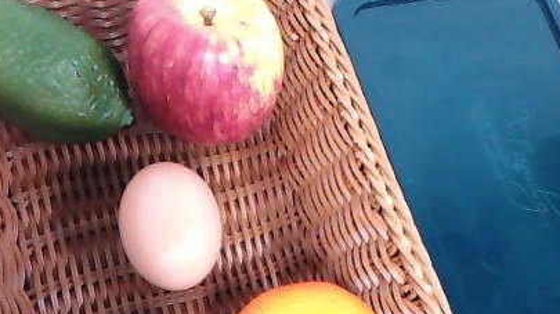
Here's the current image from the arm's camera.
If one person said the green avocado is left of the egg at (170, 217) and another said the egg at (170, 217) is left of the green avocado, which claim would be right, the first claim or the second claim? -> The first claim
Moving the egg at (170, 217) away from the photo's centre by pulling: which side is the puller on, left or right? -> Left
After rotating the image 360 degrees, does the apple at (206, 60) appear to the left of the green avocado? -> No
